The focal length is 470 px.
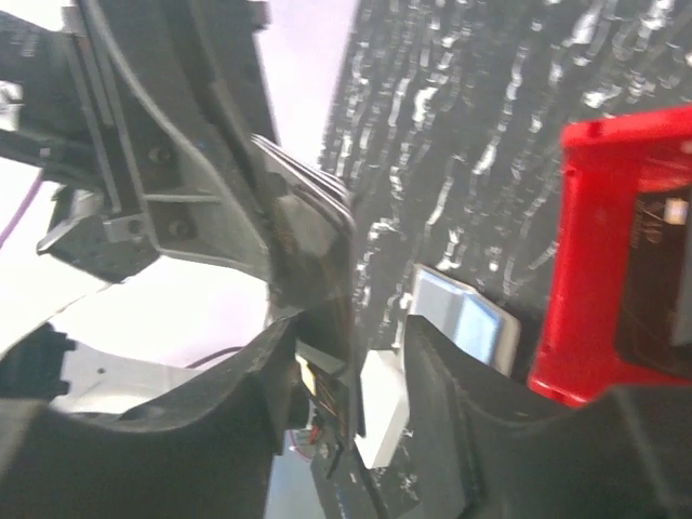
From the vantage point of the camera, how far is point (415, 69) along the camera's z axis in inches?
18.86

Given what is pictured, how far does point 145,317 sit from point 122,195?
0.767 meters

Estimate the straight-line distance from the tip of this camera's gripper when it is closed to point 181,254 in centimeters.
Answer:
7.6

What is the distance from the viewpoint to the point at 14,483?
32mm

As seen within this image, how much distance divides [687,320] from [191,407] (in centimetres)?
22.6

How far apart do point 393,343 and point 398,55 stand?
0.312m

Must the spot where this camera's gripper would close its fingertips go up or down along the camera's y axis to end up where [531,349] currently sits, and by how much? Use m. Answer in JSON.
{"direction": "down", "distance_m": 0.040}

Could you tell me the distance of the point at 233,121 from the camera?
0.161 metres

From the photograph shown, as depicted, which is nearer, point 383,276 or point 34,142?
point 34,142

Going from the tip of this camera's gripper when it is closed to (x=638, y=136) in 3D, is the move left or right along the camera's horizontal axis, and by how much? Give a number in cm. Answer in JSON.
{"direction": "right", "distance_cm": 10.8}

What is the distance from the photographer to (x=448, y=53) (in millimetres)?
426

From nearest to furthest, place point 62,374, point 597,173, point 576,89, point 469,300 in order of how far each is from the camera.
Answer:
1. point 597,173
2. point 576,89
3. point 469,300
4. point 62,374

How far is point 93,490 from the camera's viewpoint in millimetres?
41

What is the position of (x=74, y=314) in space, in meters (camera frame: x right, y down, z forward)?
(-0.492, 0.099, 0.851)

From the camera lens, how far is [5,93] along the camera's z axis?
0.218 meters

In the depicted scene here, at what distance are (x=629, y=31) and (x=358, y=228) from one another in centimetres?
36.4

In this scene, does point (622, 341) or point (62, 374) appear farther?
point (62, 374)

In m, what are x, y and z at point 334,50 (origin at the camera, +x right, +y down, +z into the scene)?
(-0.017, -0.312, 0.700)

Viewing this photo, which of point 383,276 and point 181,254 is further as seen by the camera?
point 383,276

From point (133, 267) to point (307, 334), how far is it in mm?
212

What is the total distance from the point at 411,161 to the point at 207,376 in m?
0.412

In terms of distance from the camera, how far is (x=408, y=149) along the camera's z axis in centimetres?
48.3

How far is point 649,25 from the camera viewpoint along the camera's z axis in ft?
0.824

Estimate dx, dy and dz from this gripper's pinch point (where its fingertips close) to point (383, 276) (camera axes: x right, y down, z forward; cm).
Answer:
(4.0, -0.2, 36.4)

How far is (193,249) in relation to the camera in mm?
181

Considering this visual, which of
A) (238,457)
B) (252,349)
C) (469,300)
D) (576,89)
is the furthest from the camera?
(469,300)

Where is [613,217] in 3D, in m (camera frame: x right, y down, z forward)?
(0.140, -0.022, 0.240)
